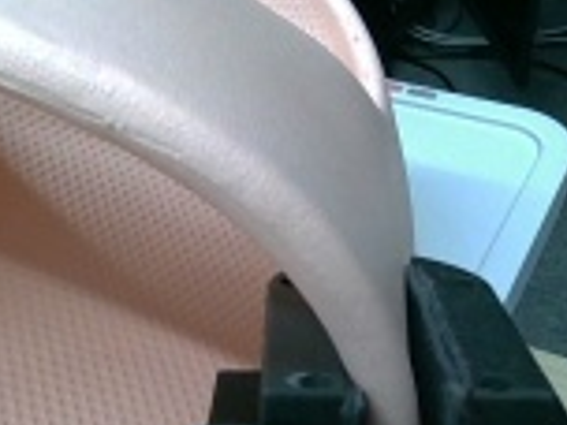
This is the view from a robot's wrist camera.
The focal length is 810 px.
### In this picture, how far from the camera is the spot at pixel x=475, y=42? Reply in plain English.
I'd estimate 1.932 m.

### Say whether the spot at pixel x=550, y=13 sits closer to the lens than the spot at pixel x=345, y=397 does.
no

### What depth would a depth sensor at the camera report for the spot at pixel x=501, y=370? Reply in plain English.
Close to 0.078 m.

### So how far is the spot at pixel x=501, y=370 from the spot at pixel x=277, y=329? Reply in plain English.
Looks like 0.025 m.

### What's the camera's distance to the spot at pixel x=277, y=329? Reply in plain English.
I'd estimate 0.090 m.

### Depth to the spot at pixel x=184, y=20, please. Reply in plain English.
Close to 0.091 m.

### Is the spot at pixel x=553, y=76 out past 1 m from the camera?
yes

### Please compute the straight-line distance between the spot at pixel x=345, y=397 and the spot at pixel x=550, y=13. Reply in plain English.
My estimate is 2.169 m.

